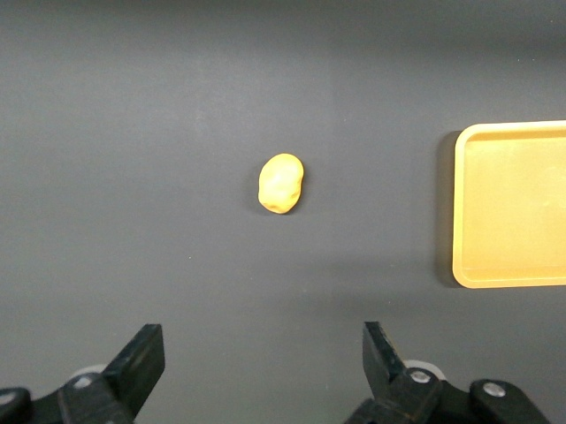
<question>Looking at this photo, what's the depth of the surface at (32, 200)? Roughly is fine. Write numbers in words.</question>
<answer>Fifty-seven centimetres</answer>
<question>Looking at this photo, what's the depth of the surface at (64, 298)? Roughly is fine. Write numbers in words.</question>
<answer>Fifty-nine centimetres</answer>
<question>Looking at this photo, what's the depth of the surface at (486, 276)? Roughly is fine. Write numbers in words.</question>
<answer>Fifty-seven centimetres</answer>
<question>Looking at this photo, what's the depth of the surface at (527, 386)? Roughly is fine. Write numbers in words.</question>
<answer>Sixty-one centimetres</answer>
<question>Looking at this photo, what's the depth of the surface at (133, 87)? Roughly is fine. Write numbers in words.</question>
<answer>Fifty-five centimetres</answer>
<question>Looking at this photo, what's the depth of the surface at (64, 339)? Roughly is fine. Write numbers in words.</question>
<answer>Sixty centimetres</answer>
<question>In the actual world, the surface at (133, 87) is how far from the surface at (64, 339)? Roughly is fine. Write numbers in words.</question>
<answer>Forty-six centimetres</answer>
